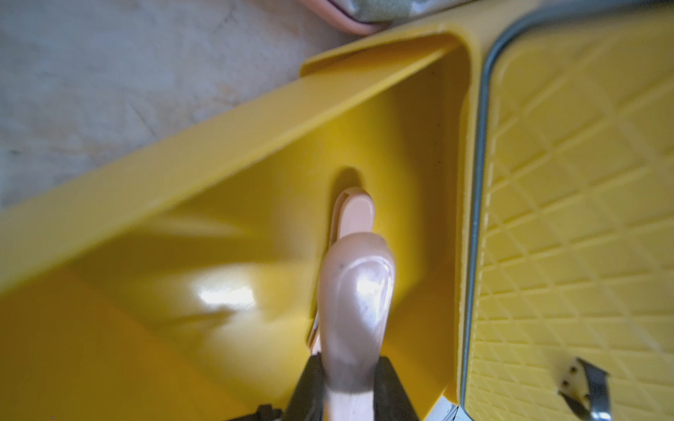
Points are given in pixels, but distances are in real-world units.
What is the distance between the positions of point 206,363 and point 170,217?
68mm

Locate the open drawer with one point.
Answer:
(208,141)

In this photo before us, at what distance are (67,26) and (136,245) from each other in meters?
0.057

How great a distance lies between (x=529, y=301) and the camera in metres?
0.073

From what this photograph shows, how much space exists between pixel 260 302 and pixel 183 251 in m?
0.045

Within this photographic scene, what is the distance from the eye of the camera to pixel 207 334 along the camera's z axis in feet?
0.354

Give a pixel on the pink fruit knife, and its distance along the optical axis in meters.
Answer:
(356, 295), 0.074 meters

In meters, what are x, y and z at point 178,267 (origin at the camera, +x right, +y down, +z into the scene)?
(-0.060, 0.020, 0.093)

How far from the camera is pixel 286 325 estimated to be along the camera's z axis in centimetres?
13.8

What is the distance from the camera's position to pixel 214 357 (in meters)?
0.114

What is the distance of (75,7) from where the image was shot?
0.064 meters

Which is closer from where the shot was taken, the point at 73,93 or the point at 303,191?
the point at 73,93

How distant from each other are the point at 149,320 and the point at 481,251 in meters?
0.118

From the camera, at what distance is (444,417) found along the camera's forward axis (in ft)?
1.591

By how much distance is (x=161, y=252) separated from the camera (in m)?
0.088

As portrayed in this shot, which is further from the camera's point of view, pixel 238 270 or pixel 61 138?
pixel 238 270

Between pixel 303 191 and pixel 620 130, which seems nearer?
pixel 620 130

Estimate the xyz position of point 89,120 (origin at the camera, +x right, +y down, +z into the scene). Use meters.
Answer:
(-0.068, -0.023, 0.070)

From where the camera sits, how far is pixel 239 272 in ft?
0.362
